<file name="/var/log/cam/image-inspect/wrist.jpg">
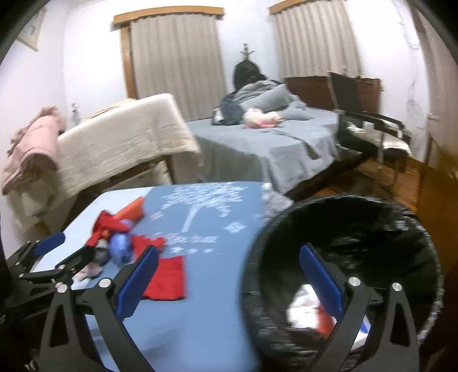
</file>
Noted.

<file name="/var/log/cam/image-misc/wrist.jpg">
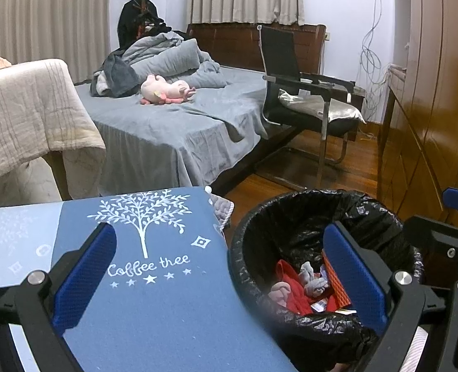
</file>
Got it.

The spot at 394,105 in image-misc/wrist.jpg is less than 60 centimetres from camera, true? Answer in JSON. {"estimate": false}
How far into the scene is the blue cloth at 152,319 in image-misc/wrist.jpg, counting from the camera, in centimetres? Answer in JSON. {"estimate_cm": 29}
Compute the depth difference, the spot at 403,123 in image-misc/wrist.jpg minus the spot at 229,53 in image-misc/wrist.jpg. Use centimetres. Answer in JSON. {"estimate_cm": -170}
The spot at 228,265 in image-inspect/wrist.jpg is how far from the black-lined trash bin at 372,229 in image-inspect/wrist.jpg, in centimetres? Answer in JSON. {"estimate_cm": 30}
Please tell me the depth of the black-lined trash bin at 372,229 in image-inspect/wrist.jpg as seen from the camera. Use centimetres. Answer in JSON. {"estimate_cm": 27}
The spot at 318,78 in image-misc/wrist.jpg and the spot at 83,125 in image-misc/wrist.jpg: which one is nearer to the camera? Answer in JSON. {"estimate": "spot at 83,125 in image-misc/wrist.jpg"}
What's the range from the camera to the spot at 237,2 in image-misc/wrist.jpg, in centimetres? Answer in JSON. {"estimate_cm": 236}
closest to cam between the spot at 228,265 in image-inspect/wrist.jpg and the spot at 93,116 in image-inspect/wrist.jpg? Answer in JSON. {"estimate": "spot at 228,265 in image-inspect/wrist.jpg"}
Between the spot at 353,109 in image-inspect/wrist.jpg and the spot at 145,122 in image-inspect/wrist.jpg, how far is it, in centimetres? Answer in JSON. {"estimate_cm": 141}
